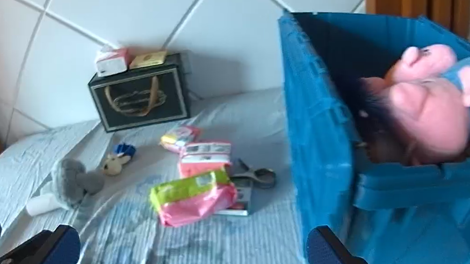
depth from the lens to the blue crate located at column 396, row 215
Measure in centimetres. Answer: Estimated at 17.7 cm.
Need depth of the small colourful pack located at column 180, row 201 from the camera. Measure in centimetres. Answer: I'd say 49.4 cm.
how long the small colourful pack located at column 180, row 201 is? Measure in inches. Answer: Around 6.0 in long.
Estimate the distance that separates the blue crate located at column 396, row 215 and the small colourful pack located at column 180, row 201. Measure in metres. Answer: Estimated: 0.373 m.
